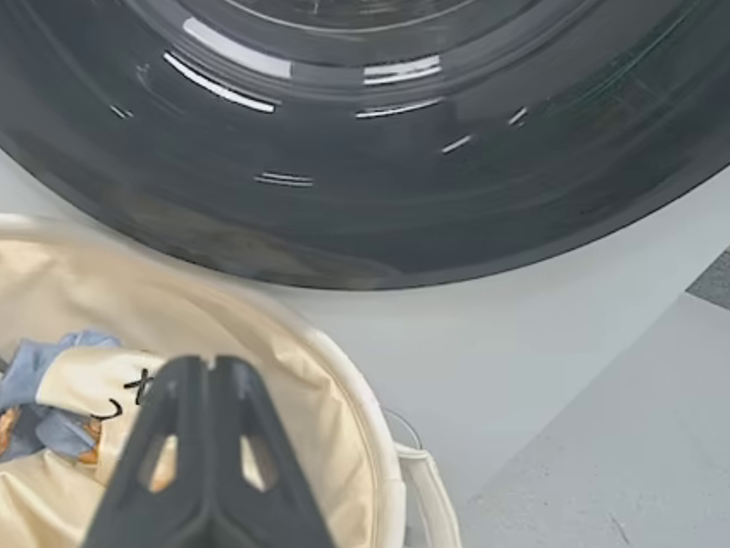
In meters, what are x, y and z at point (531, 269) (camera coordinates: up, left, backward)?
(0.002, -0.099, -0.535)

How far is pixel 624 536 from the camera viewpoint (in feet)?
2.782

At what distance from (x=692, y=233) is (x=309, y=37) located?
0.809ft

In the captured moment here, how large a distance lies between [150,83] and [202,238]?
9.2 cm

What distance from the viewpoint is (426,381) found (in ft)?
1.978

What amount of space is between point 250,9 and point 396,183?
0.123m

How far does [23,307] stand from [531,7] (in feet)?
1.129

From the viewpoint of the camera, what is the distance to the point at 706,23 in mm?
405

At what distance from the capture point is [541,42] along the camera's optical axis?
44.8 centimetres

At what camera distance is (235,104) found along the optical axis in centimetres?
45.5

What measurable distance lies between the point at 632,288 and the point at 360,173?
7.58 inches

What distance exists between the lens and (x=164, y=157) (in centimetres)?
44.8

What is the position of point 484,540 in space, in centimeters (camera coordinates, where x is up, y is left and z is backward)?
(-23.5, -10.4, -76.2)

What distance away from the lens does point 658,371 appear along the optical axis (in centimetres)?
108.4

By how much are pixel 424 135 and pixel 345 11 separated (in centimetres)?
7.9

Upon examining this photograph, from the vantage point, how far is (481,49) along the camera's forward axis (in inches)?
18.04

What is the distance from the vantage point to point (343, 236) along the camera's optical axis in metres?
0.477

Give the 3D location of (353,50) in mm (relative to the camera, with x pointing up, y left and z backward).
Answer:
(121, 7, -465)
